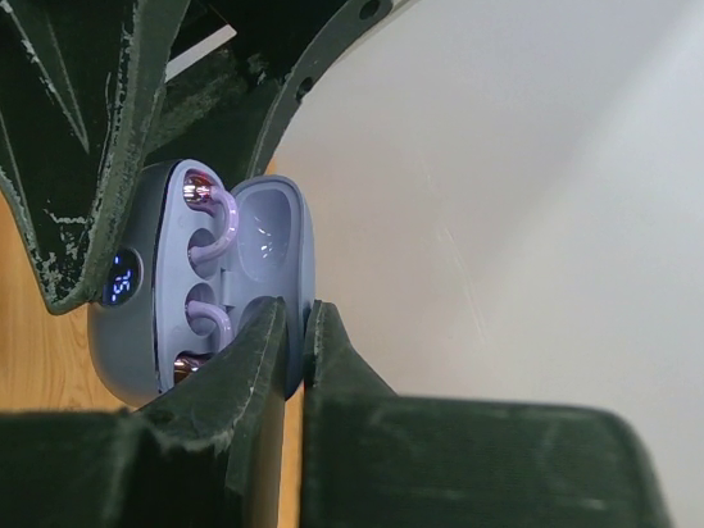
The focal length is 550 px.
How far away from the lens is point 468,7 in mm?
674

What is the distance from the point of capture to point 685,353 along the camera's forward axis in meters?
0.492

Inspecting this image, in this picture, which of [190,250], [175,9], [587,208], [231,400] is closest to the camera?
[231,400]

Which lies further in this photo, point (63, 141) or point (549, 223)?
point (549, 223)

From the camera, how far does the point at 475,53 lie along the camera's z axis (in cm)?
66.0

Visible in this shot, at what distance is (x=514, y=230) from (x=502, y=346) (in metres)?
0.124

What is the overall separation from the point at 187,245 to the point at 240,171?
38mm

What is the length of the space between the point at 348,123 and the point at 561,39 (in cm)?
28.8

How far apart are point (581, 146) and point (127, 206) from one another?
539 millimetres

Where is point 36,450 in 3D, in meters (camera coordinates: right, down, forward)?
(-0.019, 0.011, 0.032)

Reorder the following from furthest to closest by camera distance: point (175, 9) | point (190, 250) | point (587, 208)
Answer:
1. point (587, 208)
2. point (190, 250)
3. point (175, 9)

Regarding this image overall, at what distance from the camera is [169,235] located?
12.9cm

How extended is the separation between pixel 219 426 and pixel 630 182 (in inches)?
21.80

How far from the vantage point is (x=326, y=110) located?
79.9cm

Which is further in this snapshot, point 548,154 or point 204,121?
point 548,154

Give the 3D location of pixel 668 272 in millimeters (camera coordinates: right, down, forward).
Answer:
(280, 7, 508)

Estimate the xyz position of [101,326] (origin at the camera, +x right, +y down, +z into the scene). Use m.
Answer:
(-0.061, 0.015, 0.130)

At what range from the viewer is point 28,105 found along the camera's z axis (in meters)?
0.123

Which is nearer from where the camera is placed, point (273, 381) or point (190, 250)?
point (273, 381)

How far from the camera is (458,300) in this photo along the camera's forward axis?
2.057 ft

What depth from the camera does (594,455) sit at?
0.034 metres

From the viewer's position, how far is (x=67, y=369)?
0.467 m

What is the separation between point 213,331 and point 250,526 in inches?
2.77
